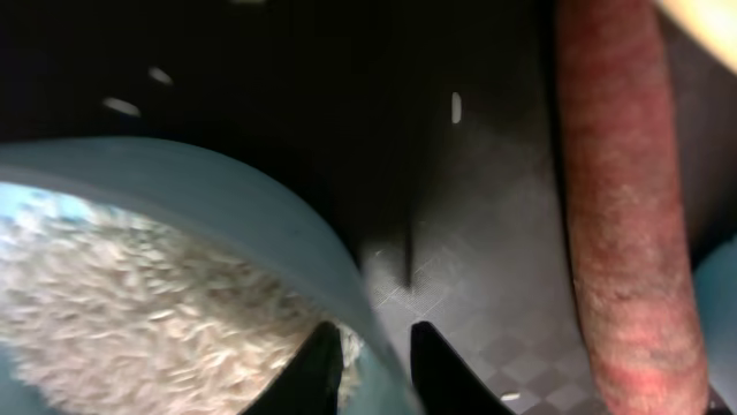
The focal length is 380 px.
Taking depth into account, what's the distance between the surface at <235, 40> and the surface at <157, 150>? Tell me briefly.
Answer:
Just about 1 inch.
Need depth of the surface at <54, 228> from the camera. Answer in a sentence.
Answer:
I'd estimate 3 inches.
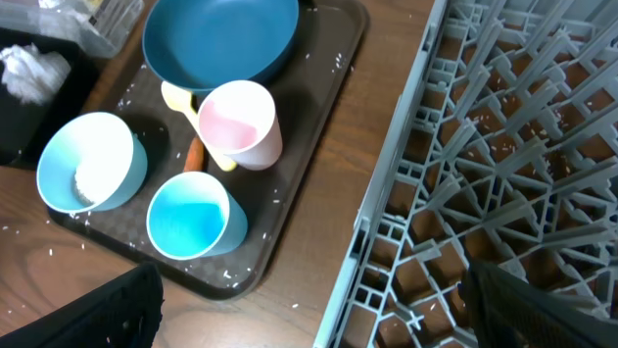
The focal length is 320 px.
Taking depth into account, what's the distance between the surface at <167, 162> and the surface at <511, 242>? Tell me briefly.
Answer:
Just about 15 inches.
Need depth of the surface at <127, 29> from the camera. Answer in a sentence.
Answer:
I'd estimate 18 inches.
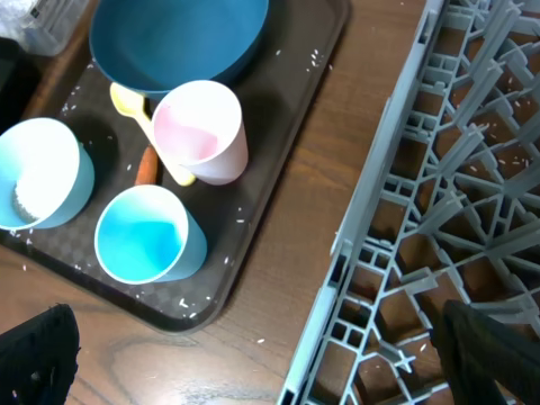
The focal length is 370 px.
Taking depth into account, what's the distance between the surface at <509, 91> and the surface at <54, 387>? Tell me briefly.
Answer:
Just about 16 inches.
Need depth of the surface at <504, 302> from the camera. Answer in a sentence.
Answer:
I'd estimate 11 inches.
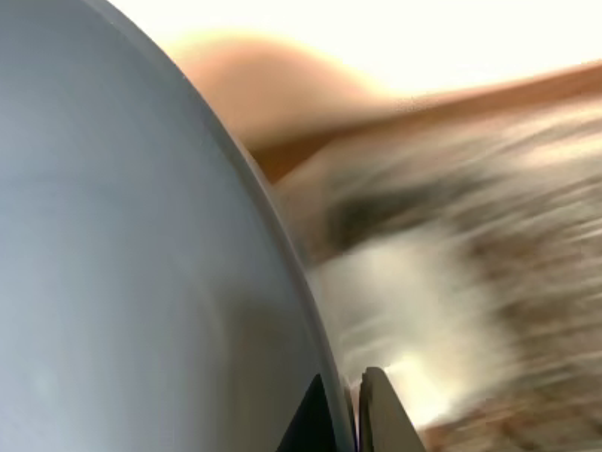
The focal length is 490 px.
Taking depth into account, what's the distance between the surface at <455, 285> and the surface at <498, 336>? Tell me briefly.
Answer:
Just about 2 inches.
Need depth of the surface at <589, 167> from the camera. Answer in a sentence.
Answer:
I'd estimate 15 inches.
